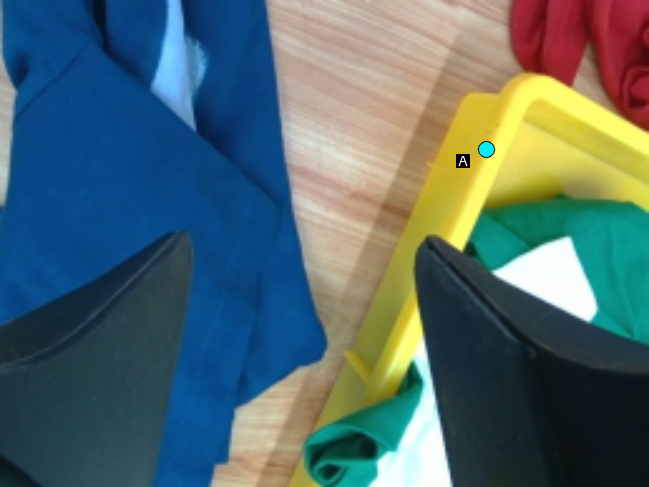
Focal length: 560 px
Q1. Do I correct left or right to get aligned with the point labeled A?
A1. Right.

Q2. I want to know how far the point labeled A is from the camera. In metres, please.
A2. 0.276m.

